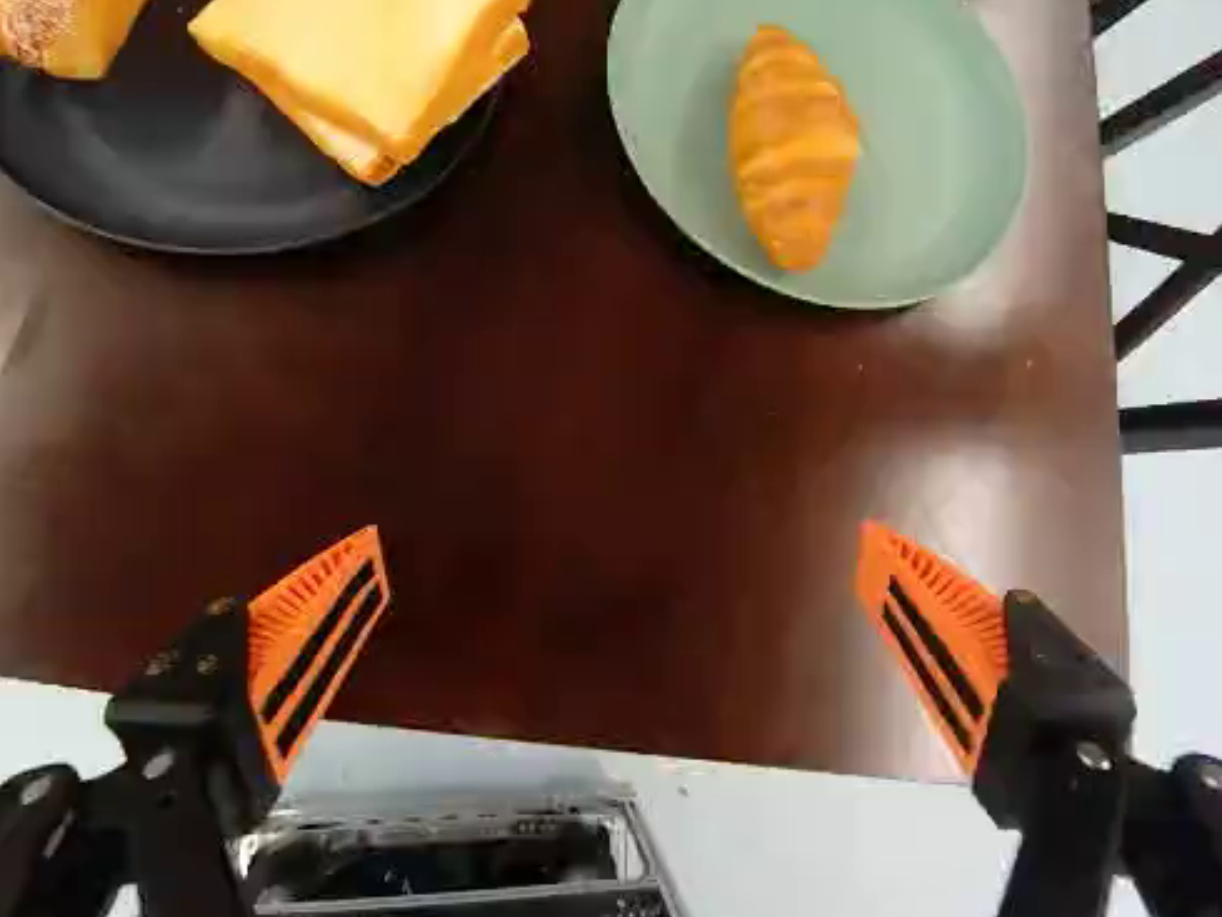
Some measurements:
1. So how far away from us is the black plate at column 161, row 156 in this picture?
10.8 inches.
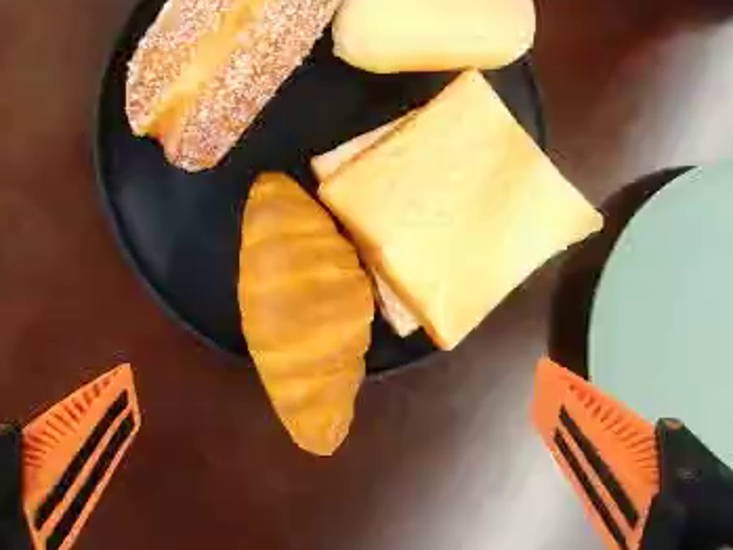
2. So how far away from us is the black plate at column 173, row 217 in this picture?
10.4 inches.
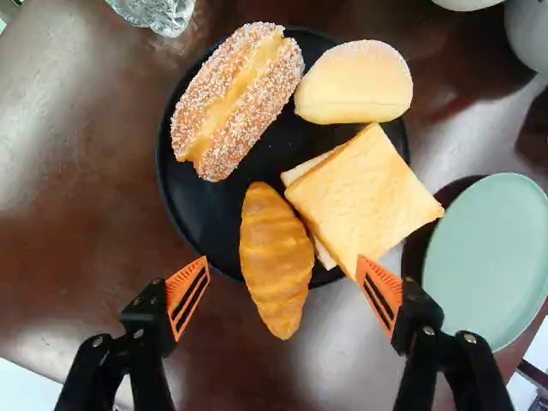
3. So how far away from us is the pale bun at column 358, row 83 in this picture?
6.5 inches.
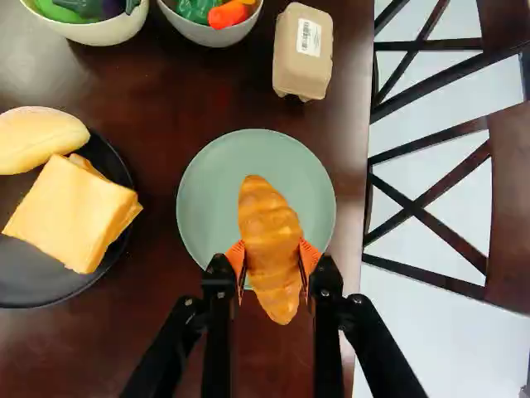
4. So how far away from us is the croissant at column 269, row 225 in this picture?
6.5 inches.
